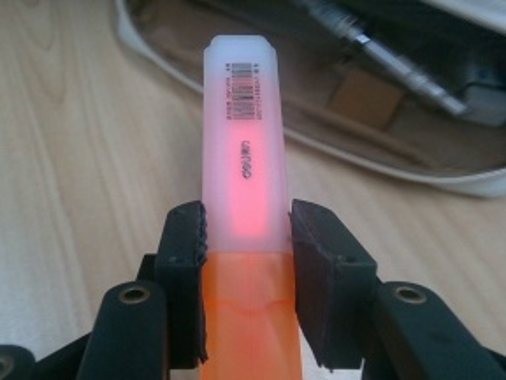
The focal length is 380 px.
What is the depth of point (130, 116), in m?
0.18
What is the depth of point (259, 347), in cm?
7.2
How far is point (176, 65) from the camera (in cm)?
17.9
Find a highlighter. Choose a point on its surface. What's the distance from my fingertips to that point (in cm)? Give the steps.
Where the fingertips would meet: pixel (243, 232), depth ≈ 11.2 cm
Highlighter: pixel (252, 370), depth ≈ 7.1 cm
Ahead = object depth − fingertip depth = 7.1 − 11.2 = -4.1 cm
Right of the fingertips ≈ -0.2 cm
Down from the fingertips ≈ 2.3 cm
Straight-line distance = √(ahead² + right² + down²) = √((-4.1)² + (-0.2)² + 2.3²) = 4.7 cm
